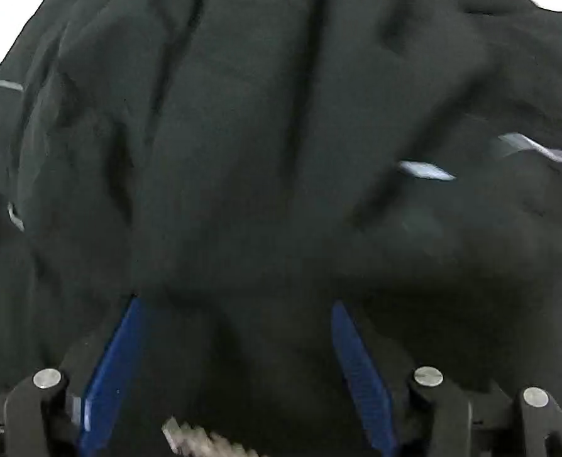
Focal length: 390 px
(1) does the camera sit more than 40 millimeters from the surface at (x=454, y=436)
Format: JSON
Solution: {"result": true}
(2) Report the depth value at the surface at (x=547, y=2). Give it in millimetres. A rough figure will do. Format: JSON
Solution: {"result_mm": 245}
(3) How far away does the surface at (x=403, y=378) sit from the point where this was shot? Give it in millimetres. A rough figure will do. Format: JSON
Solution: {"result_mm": 81}
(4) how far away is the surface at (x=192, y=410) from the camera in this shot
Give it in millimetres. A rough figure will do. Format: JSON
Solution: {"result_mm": 152}
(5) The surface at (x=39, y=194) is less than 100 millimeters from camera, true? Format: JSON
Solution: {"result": false}
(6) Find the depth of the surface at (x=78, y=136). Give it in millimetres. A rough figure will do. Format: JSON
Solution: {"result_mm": 170}
